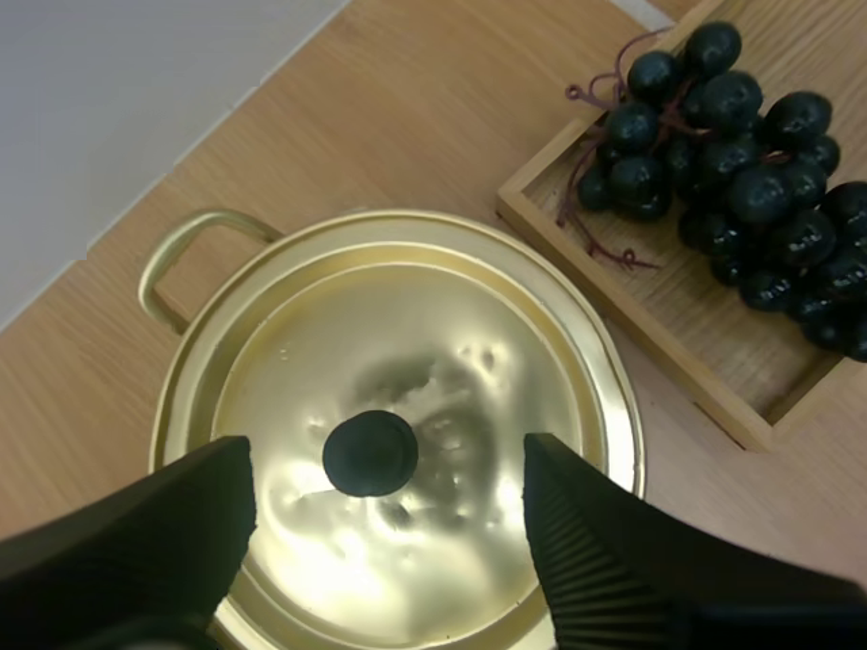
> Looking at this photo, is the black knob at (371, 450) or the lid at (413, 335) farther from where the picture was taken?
lid
